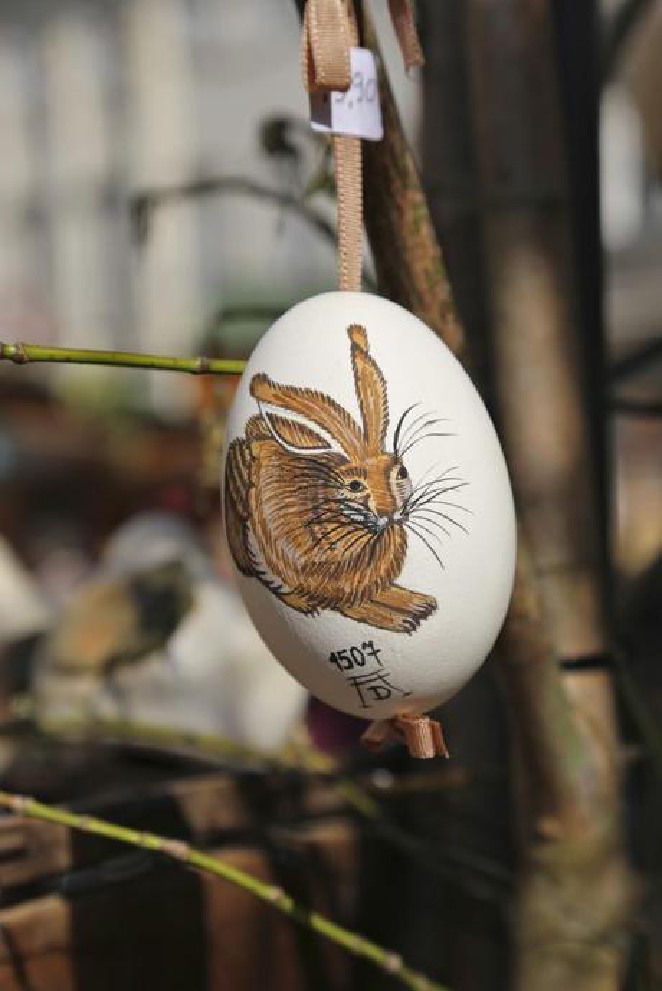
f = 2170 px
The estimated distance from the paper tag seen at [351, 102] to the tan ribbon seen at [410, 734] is 12.8 centimetres.
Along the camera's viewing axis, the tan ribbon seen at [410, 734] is 42.8 centimetres out.
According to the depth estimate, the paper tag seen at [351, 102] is 43.9 centimetres from the camera.
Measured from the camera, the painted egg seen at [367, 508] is 41.7 centimetres away.
